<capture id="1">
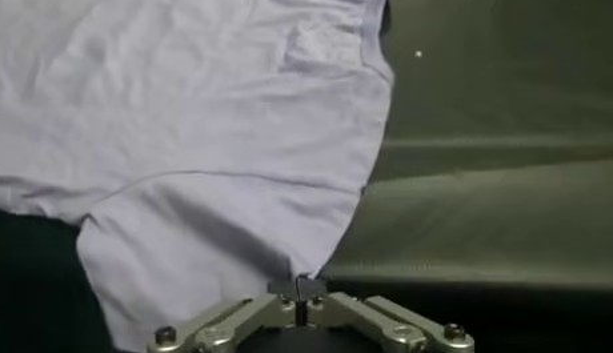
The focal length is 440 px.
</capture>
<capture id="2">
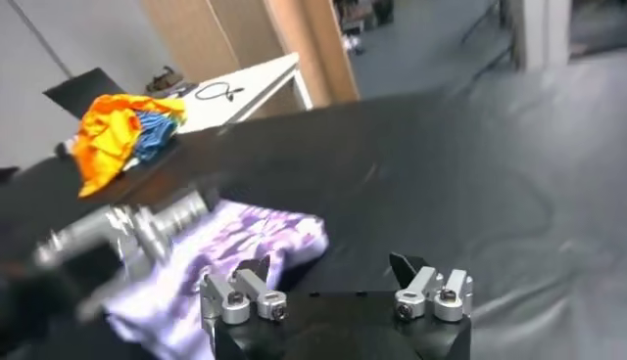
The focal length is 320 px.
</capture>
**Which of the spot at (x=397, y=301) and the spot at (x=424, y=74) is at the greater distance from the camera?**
The spot at (x=424, y=74)

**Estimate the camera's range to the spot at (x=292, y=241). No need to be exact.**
344 millimetres

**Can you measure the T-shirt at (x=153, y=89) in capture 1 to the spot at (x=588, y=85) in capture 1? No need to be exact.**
351 millimetres

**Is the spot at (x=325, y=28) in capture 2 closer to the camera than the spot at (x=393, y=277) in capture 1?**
No

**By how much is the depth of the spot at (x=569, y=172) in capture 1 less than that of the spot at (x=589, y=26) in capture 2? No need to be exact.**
1907 millimetres

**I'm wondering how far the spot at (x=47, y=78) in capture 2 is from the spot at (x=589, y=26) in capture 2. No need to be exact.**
4549 millimetres

